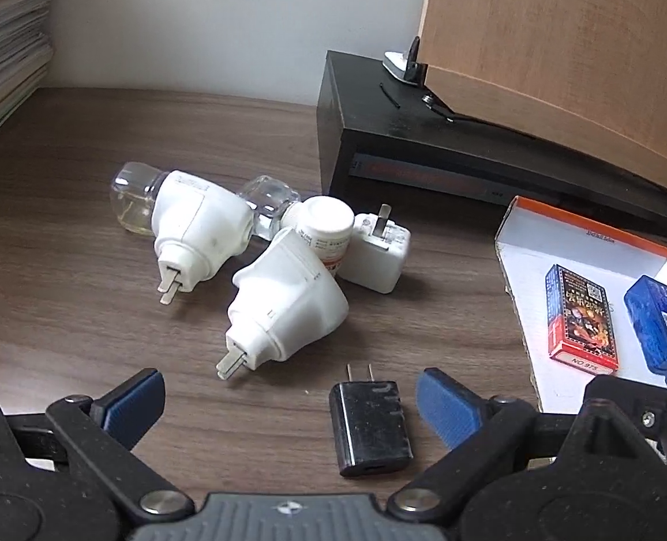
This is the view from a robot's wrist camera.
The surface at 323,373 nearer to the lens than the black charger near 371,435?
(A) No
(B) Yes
A
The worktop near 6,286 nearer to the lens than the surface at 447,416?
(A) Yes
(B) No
B
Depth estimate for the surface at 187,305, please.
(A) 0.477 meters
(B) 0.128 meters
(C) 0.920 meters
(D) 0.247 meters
D
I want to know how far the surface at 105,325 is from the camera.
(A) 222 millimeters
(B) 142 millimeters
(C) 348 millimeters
A
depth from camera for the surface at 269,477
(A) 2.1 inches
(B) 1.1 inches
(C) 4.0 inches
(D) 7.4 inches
D
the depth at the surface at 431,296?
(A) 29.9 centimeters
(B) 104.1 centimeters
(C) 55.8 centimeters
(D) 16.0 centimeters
A
